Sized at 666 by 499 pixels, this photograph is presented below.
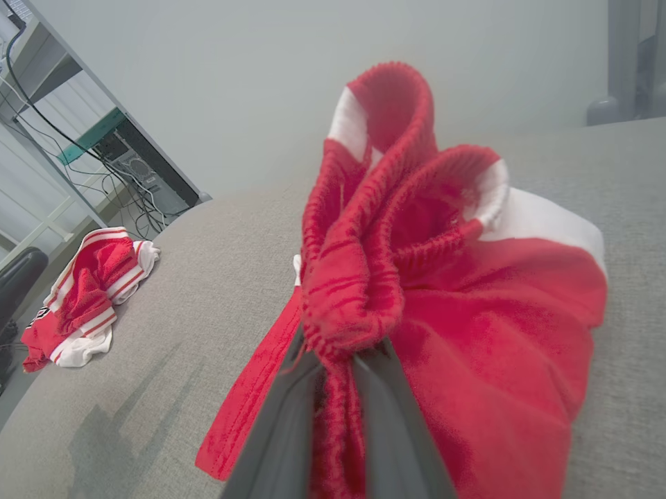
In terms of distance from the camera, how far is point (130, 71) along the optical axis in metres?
0.79

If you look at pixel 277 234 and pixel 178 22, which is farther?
pixel 178 22

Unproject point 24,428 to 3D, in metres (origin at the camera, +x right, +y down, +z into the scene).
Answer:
(-0.351, 0.203, 0.363)

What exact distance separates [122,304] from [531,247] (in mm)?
467

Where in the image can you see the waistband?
(372, 277)

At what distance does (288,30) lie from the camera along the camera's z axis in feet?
1.94

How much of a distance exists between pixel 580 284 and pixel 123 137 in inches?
70.69

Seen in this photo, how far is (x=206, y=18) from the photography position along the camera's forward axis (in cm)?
62.9

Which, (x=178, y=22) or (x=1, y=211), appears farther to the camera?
(x=1, y=211)

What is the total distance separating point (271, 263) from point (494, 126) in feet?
1.49

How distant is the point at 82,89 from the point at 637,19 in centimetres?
298.8

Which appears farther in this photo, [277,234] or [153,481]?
[277,234]

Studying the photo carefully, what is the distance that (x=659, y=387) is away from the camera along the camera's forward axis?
123 millimetres

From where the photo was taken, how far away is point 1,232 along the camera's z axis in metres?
2.05

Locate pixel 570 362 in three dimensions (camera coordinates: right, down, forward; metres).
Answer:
(0.093, 0.044, 0.128)

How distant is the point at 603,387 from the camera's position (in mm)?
132

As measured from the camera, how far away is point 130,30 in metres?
0.70

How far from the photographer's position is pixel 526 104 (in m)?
0.52
